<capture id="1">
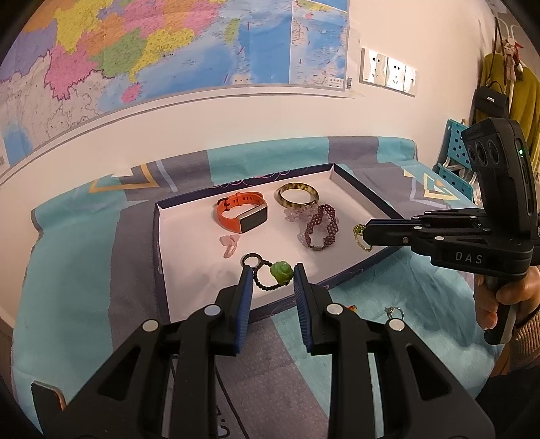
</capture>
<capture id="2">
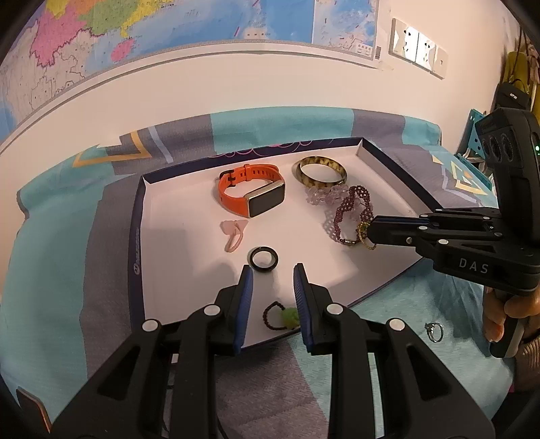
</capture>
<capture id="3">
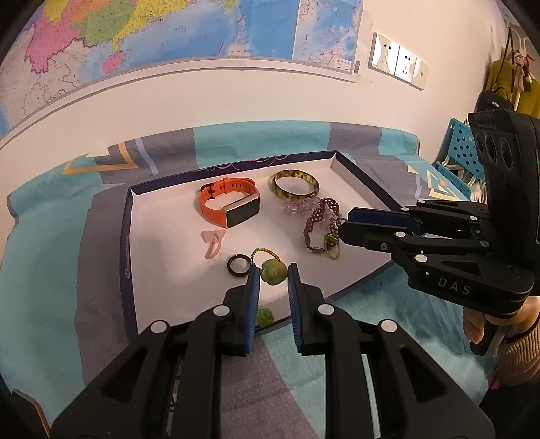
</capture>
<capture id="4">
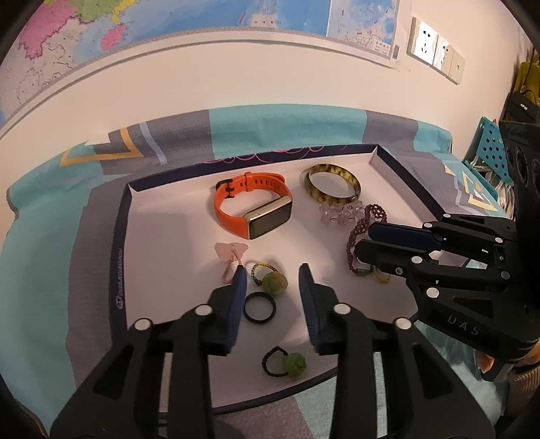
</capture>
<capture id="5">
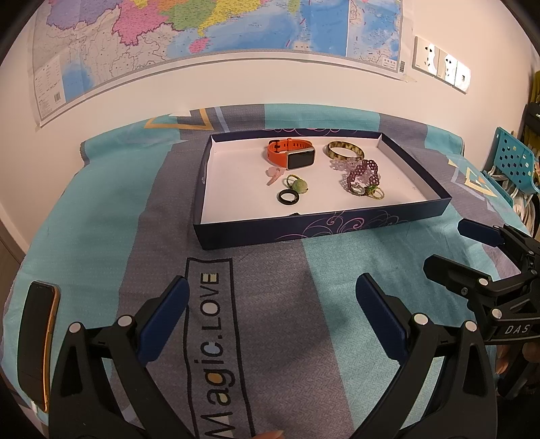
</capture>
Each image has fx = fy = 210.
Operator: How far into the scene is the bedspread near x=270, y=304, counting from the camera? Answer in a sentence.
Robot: Looking through the camera, the bedspread near x=270, y=304 is about 14.3cm away.
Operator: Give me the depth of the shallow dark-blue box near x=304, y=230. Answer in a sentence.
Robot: In camera coordinates, the shallow dark-blue box near x=304, y=230 has a depth of 17.6cm.
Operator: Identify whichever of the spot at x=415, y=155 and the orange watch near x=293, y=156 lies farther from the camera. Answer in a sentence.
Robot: Of the spot at x=415, y=155 and the orange watch near x=293, y=156, the more remote from the camera is the spot at x=415, y=155.
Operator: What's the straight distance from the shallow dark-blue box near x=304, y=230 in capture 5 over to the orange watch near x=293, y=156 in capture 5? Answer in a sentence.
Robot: The estimated distance from the orange watch near x=293, y=156 in capture 5 to the shallow dark-blue box near x=304, y=230 in capture 5 is 11.4cm.
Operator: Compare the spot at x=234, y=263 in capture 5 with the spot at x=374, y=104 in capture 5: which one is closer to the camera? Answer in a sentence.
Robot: In the comparison between the spot at x=234, y=263 in capture 5 and the spot at x=374, y=104 in capture 5, the closer to the camera is the spot at x=234, y=263 in capture 5.
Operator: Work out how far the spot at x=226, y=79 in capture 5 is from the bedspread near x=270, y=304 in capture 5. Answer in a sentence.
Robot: The direct distance between the spot at x=226, y=79 in capture 5 and the bedspread near x=270, y=304 in capture 5 works out to 37.3cm.
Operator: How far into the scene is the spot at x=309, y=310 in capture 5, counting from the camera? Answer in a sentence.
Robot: The distance between the camera and the spot at x=309, y=310 in capture 5 comes out to 14.0cm.
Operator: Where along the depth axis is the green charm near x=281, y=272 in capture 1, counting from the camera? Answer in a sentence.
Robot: By my estimate, the green charm near x=281, y=272 in capture 1 is 12.2cm from the camera.
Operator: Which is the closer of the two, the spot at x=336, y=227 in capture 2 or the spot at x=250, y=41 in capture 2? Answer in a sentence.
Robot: Of the spot at x=336, y=227 in capture 2 and the spot at x=250, y=41 in capture 2, nearest the camera position is the spot at x=336, y=227 in capture 2.
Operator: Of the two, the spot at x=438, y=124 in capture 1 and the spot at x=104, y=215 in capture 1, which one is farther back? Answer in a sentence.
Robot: Looking at the spot at x=438, y=124 in capture 1 and the spot at x=104, y=215 in capture 1, the one further back is the spot at x=438, y=124 in capture 1.
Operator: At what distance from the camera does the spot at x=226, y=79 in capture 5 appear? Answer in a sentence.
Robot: Looking through the camera, the spot at x=226, y=79 in capture 5 is about 31.5cm away.
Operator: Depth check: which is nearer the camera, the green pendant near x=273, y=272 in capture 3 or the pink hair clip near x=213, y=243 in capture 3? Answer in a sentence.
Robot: Comparing the green pendant near x=273, y=272 in capture 3 and the pink hair clip near x=213, y=243 in capture 3, the smaller distance from the camera belongs to the green pendant.
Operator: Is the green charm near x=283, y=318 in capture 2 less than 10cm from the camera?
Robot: no
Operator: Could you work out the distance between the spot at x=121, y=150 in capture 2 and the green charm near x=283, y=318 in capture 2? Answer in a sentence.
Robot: The estimated distance from the green charm near x=283, y=318 in capture 2 to the spot at x=121, y=150 in capture 2 is 30.2cm.
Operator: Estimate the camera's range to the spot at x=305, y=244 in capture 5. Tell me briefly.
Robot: The depth of the spot at x=305, y=244 in capture 5 is 18.2cm.
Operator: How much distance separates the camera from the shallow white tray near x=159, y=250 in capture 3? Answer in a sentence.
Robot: The shallow white tray near x=159, y=250 in capture 3 sits 17.6cm from the camera.
